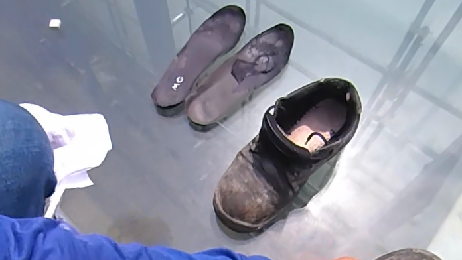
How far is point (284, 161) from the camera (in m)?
0.491
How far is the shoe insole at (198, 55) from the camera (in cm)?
69.8
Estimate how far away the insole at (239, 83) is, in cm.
66.7
